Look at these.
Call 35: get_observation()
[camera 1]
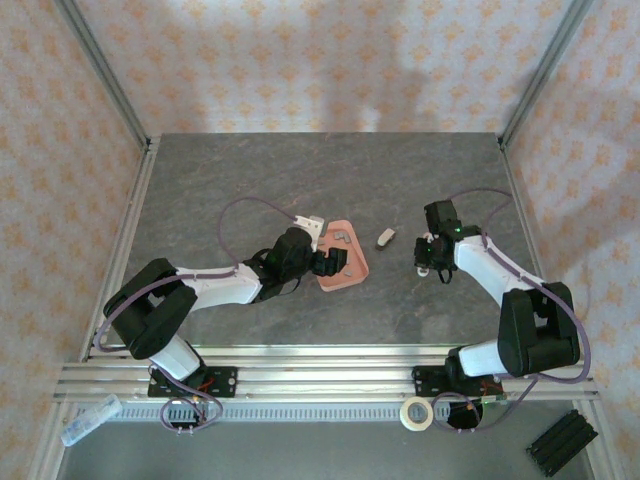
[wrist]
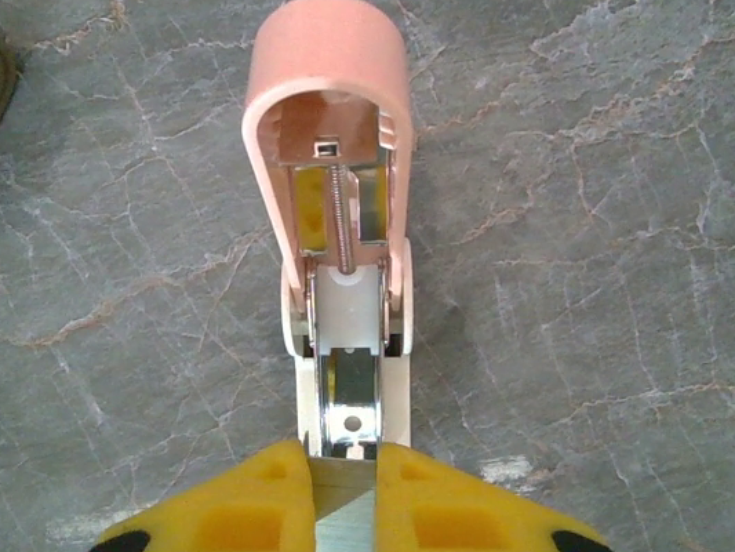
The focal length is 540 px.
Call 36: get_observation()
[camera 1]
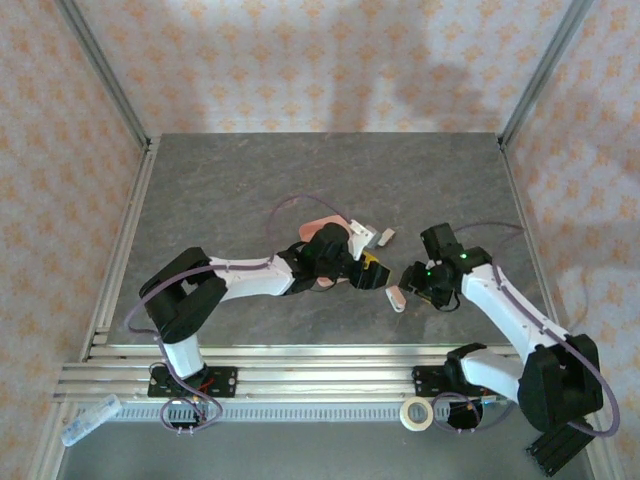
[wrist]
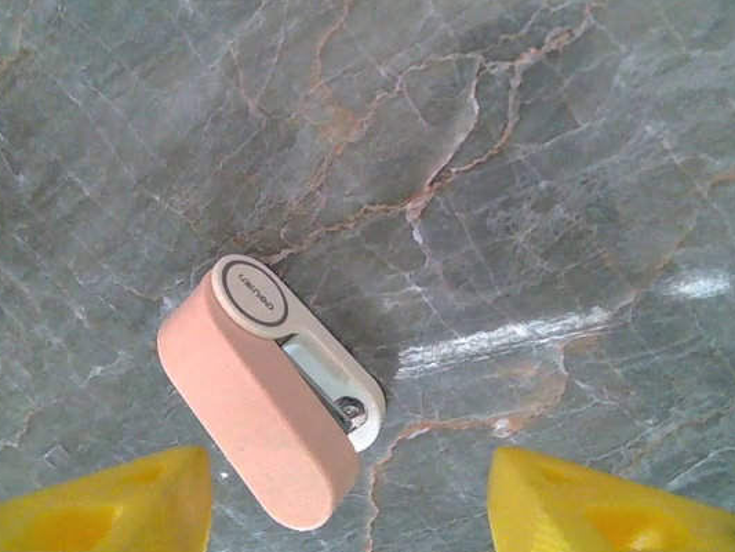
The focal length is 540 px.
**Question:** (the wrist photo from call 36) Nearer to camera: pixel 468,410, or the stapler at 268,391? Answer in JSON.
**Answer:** {"value": "stapler at 268,391"}

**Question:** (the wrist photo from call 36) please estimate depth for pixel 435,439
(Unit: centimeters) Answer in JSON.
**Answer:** {"value_cm": 16}

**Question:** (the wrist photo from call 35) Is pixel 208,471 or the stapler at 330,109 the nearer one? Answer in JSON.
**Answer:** {"value": "stapler at 330,109"}

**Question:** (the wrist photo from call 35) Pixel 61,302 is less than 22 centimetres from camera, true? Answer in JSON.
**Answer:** {"value": true}

